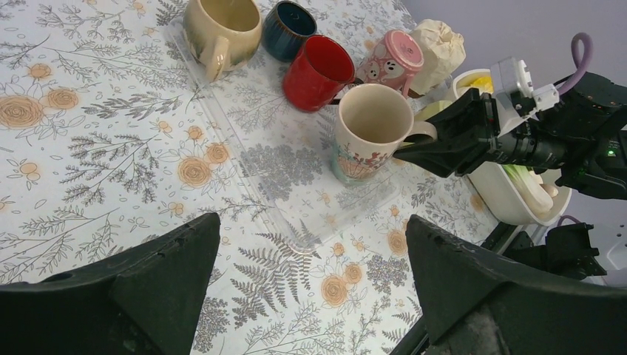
Can you estimate how wide the red mug @ x=325, y=61 actually is? Reply in plain English. Measured across, the red mug @ x=325, y=61 comes to 8.0 cm.
Tell me the distance from the viewpoint to the red mug @ x=325, y=61. Reply in plain English. Relative to the camera, the red mug @ x=325, y=61 sits at a depth of 51.2 cm.
Along its longest axis, how long is the red mug @ x=325, y=61? Reply in plain English. In real life, the red mug @ x=325, y=61 is about 11.7 cm long.
How far does the dark blue mug @ x=290, y=26 sit from the red mug @ x=325, y=61? Reply in plain English. The 3D distance between the red mug @ x=325, y=61 and the dark blue mug @ x=290, y=26 comes to 9.0 cm.
